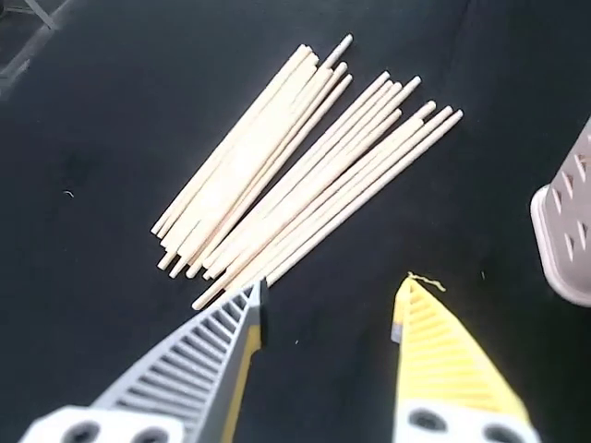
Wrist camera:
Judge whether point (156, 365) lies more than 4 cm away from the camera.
Yes
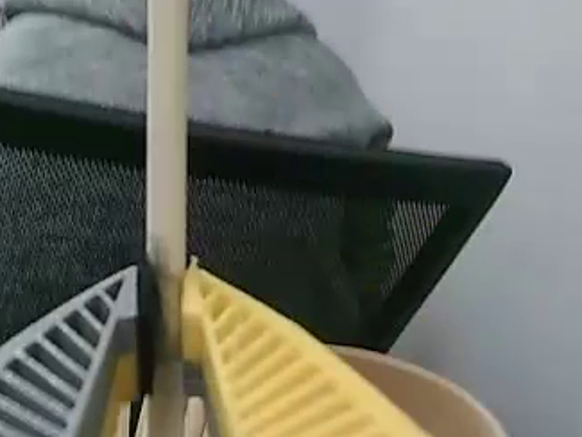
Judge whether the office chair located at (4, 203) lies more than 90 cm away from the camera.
No
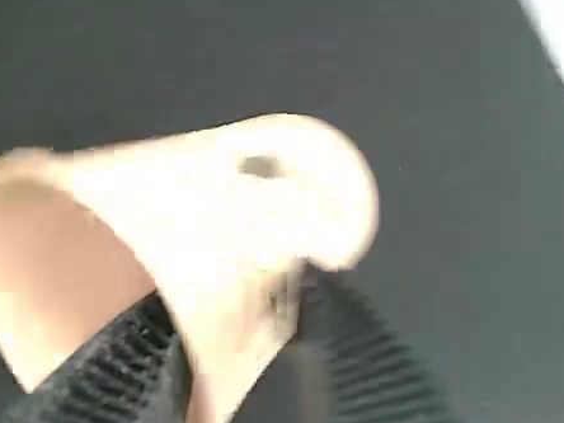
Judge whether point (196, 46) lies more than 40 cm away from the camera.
No
